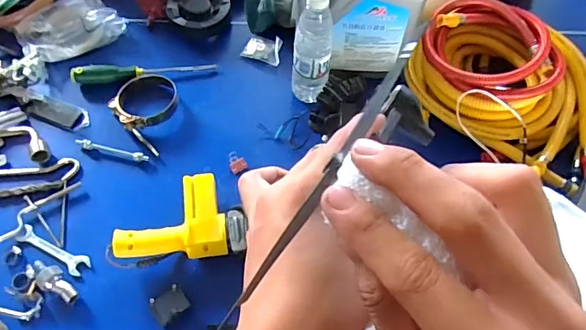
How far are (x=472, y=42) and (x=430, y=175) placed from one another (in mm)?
755

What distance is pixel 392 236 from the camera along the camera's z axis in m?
0.164

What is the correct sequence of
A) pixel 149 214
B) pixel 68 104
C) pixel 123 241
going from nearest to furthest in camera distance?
1. pixel 123 241
2. pixel 149 214
3. pixel 68 104

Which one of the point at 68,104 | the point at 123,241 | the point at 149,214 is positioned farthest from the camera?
the point at 68,104

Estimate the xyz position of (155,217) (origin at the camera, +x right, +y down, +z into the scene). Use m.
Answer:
(-0.215, 0.082, 0.719)

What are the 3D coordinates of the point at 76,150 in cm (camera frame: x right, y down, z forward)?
(-36.5, -2.4, 77.7)

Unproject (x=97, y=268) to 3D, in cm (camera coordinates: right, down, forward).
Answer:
(-28.5, 15.1, 67.3)

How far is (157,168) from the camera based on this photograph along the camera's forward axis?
0.757 m

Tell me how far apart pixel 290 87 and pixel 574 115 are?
490mm

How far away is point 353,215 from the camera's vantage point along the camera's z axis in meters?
0.170

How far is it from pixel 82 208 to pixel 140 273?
0.160 m

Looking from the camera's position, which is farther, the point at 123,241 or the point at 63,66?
the point at 63,66

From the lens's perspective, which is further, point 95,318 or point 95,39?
point 95,39

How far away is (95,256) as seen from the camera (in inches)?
26.88

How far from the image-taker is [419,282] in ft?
0.509

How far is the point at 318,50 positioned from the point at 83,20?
1.616 ft

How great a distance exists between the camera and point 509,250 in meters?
0.154

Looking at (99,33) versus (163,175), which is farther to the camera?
(99,33)

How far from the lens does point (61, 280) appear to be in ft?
2.122

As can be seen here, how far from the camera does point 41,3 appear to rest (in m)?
0.921

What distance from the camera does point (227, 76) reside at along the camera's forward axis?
2.802ft

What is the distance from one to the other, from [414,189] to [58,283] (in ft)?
2.052

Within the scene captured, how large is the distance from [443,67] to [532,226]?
2.044ft
